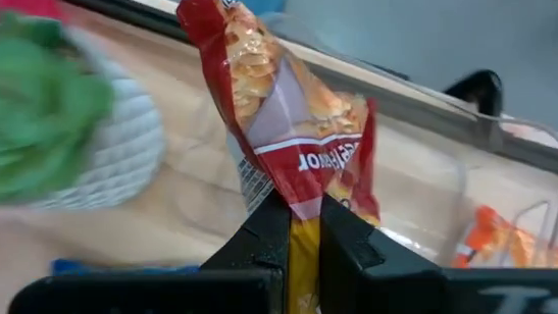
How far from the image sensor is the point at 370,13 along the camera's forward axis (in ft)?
4.078

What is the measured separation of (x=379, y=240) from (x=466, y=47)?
1.397 m

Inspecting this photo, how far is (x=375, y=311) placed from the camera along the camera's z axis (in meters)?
0.055

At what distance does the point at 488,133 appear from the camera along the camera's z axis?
328 mm

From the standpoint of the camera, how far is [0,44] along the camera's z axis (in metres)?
0.181

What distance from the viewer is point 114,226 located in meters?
0.322

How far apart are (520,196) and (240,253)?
367mm

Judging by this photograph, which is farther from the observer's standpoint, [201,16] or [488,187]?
[488,187]

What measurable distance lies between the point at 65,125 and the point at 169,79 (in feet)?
0.566

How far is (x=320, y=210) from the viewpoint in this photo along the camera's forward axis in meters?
0.088

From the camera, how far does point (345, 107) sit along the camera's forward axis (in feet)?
0.347

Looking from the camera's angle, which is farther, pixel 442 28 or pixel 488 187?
pixel 442 28

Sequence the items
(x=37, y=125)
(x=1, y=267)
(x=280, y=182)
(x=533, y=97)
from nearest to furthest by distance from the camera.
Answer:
(x=280, y=182)
(x=37, y=125)
(x=1, y=267)
(x=533, y=97)

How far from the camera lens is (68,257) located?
31.6 centimetres

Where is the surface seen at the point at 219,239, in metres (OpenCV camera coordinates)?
(-0.058, 0.079, 0.323)

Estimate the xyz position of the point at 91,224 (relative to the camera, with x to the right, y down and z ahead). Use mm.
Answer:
(-184, 66, 321)

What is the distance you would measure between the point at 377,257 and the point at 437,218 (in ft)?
0.987

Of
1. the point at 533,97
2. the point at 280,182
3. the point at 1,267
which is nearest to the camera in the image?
the point at 280,182

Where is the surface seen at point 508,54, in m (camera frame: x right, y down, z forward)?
(0.843, -0.377, 1.216)

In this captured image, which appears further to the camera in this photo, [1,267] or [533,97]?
[533,97]

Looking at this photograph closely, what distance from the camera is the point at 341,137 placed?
0.103 meters

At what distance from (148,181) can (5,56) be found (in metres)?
0.164

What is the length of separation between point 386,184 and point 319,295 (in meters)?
0.264
